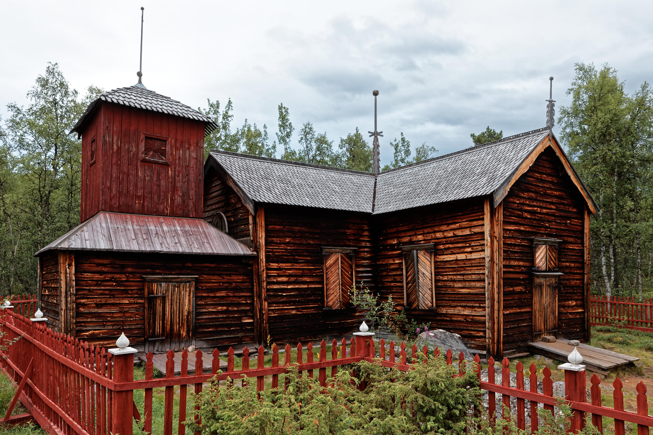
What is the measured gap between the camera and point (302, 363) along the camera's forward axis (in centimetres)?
539

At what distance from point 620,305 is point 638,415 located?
662 inches

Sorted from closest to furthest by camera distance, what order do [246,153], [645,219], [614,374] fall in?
[614,374] → [645,219] → [246,153]

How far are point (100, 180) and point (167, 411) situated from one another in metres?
10.2

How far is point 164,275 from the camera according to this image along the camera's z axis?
473 inches

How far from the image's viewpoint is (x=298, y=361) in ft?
17.7

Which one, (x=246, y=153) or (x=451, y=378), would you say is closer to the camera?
(x=451, y=378)

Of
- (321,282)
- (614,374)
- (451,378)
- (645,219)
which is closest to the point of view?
(451,378)

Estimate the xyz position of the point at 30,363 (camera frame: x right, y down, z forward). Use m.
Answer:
(-4.66, 2.31, 7.08)

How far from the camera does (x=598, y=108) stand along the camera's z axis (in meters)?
25.8

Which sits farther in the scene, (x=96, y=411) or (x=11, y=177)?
(x=11, y=177)

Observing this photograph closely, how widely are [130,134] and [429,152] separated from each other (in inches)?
1557

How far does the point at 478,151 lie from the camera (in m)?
15.7

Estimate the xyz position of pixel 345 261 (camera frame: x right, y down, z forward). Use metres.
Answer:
(0.63, 1.49, 15.08)

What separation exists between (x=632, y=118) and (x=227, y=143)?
25994 millimetres

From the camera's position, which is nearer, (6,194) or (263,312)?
(263,312)

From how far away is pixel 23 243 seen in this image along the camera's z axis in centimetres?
2727

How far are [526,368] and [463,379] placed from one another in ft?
26.5

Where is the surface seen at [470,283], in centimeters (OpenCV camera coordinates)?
(404, 184, 1260)

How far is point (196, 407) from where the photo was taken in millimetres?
5105

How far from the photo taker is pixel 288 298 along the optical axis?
45.7ft

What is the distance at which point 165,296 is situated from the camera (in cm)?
1196

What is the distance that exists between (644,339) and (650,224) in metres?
9.68
